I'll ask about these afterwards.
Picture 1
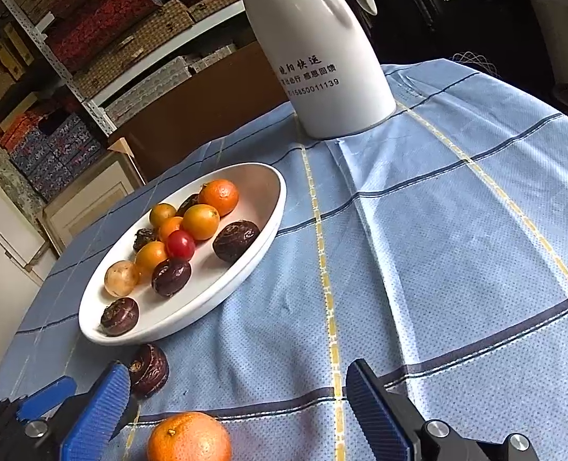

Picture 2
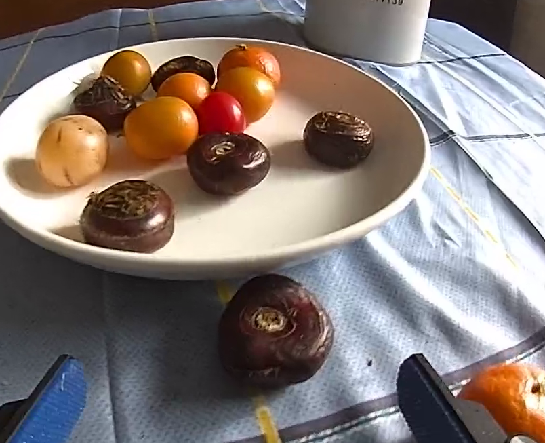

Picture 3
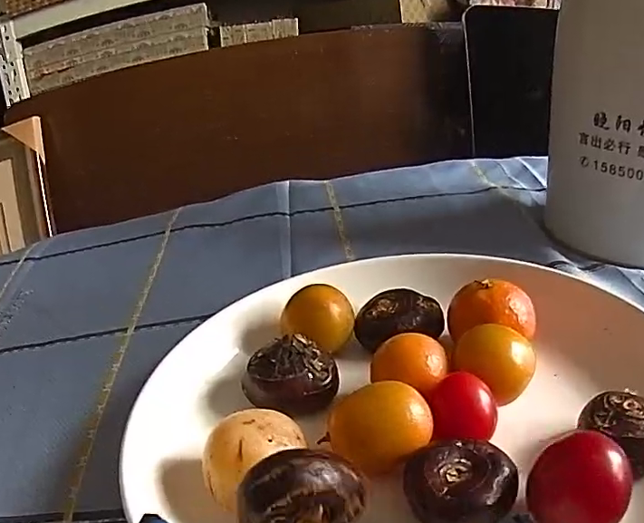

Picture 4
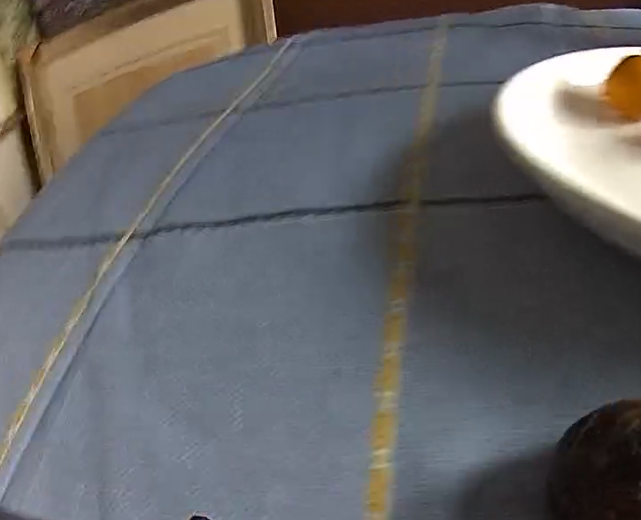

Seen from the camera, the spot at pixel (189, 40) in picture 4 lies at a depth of 109.8 centimeters.
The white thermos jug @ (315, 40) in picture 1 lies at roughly 32.9 centimeters from the camera.
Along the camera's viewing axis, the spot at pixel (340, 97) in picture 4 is 38.4 centimeters out.
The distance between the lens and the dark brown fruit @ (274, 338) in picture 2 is 13.8 centimeters.
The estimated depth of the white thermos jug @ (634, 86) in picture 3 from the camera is 32.9 centimeters.
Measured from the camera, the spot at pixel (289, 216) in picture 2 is 20.4 centimeters away.
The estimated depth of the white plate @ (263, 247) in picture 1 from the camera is 24.4 centimeters.
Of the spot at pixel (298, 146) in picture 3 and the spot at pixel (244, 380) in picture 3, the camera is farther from the spot at pixel (298, 146) in picture 3.
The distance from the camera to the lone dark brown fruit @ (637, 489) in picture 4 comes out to 9.0 centimeters.
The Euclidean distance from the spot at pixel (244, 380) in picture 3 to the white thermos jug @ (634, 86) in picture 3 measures 31.7 centimeters.
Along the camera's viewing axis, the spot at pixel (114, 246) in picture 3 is 50.1 centimeters out.
